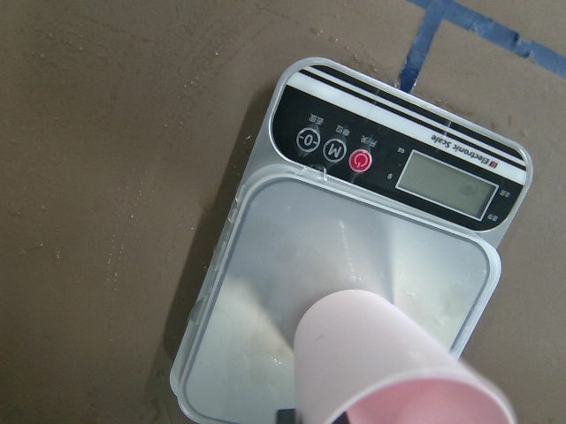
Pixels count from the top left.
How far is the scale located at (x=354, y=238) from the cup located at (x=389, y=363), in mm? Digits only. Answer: 75
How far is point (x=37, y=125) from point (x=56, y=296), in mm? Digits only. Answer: 96
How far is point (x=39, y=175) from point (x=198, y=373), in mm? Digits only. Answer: 135
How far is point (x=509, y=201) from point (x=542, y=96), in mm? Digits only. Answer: 64
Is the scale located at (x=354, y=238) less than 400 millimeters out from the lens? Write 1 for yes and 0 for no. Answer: 1
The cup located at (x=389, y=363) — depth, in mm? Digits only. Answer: 148
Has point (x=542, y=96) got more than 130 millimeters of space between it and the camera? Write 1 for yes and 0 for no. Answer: 1
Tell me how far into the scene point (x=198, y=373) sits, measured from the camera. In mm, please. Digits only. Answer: 222
